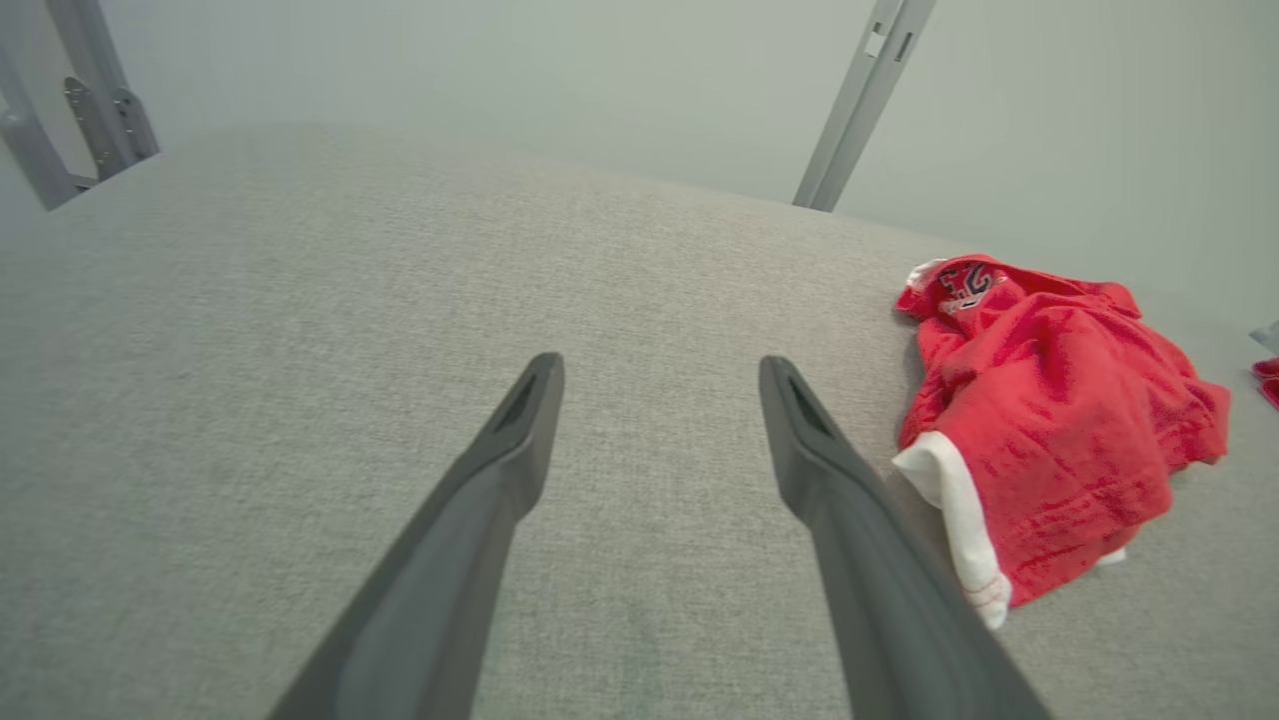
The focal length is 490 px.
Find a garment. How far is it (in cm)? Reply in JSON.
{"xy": [1049, 420], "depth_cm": 17.8}
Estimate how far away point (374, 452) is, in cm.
17.9
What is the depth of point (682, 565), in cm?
17.3
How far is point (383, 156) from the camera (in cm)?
35.3
